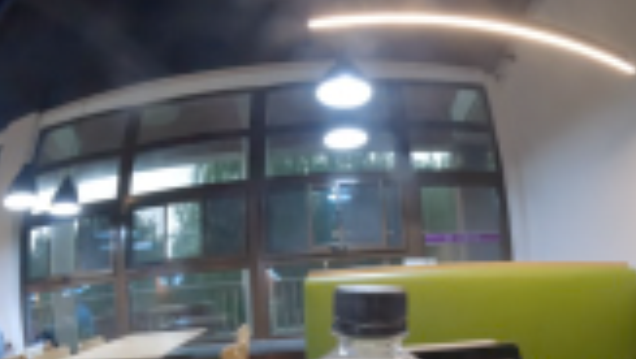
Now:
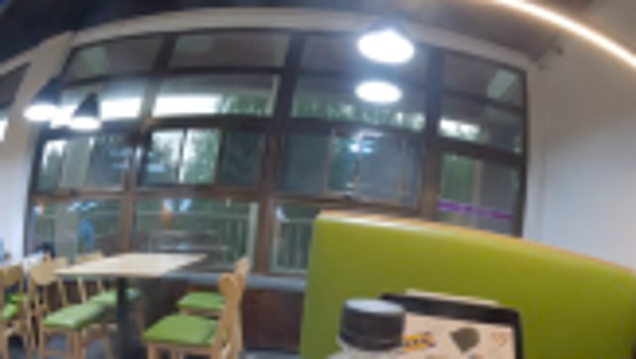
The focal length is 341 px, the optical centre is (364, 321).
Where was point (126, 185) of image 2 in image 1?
[116, 267]
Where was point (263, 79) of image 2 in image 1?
[233, 143]
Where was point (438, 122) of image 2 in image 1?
[410, 156]
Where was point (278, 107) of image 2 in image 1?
[252, 168]
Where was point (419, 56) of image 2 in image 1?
[378, 93]
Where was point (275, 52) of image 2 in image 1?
[239, 114]
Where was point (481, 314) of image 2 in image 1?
[480, 355]
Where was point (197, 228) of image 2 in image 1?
[193, 299]
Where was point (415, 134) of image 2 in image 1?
[389, 172]
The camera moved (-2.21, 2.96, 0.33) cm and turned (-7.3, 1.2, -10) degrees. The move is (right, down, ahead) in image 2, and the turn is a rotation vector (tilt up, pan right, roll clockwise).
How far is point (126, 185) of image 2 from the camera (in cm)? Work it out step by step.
Same point in image 1: (116, 267)
Lens distortion: too large to triangulate
Estimated depth ≈ 237.5 cm
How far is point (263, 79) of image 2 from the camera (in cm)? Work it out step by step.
Same point in image 1: (233, 143)
Lens distortion: too large to triangulate
Estimated depth ≈ 239.2 cm
